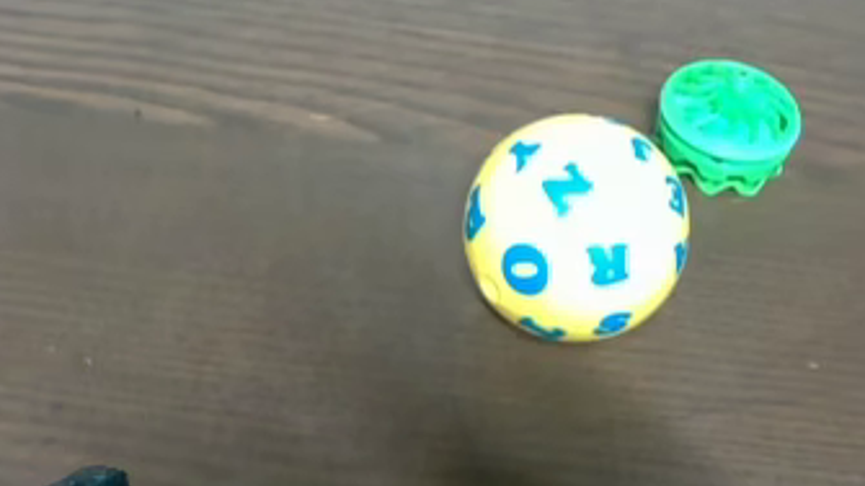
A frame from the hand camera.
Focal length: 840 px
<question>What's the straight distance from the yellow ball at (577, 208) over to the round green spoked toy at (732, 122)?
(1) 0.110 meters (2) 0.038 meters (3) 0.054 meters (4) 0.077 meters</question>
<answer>1</answer>
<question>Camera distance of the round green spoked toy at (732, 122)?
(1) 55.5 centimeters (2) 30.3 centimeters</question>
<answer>2</answer>
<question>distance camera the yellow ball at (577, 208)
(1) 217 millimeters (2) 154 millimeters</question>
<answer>1</answer>
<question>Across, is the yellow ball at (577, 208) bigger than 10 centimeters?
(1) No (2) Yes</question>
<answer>1</answer>
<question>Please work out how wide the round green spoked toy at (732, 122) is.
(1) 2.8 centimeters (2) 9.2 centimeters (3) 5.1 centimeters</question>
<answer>3</answer>
